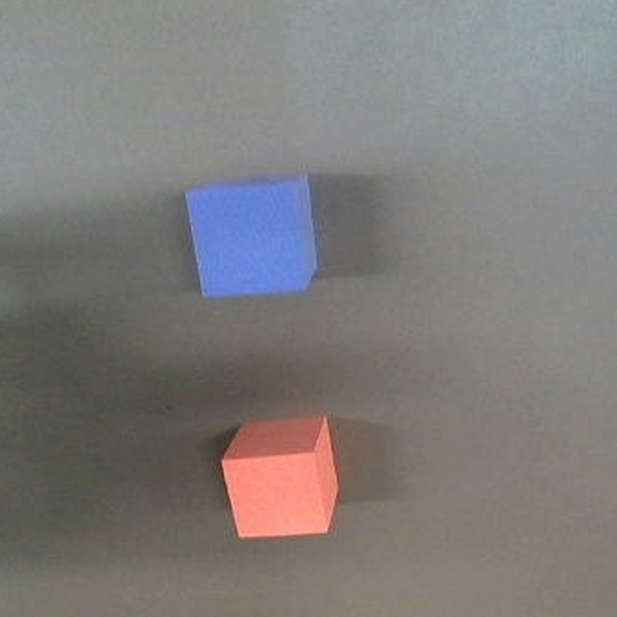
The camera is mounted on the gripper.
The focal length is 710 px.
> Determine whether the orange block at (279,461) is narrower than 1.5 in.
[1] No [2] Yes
[1] No
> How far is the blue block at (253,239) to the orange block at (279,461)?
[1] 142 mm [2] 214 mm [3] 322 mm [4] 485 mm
[1] 142 mm
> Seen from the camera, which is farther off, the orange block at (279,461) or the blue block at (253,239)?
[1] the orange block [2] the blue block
[1] the orange block
